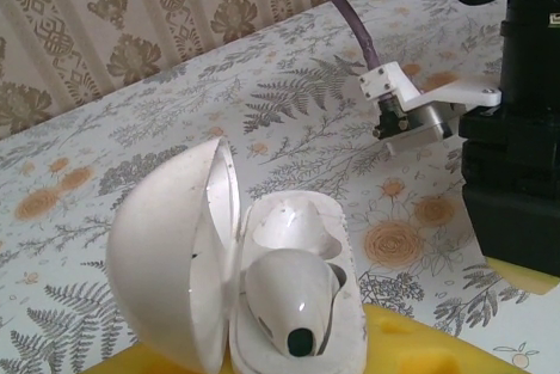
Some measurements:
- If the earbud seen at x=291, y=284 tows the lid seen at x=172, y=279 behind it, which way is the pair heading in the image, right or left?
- Right.
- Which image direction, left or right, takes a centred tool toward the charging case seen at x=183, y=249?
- Left.
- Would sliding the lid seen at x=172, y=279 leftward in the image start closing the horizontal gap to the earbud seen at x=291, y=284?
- No.
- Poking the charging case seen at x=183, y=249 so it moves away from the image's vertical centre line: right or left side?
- Right.
